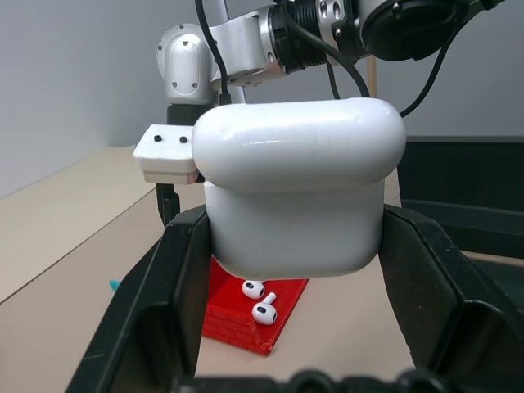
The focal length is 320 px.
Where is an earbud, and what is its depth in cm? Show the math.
Pixel: (264, 313)
Edges: (253, 308), (274, 308)
Span in pixels = 274 - 253 = 21 px
Actual span ≈ 1.5 cm
Depth = focal length * actual span / span in pixels = 320 * 1.5 / 21 = 22.9 cm
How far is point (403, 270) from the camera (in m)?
0.079
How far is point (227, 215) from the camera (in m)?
0.087
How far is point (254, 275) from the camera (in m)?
0.093
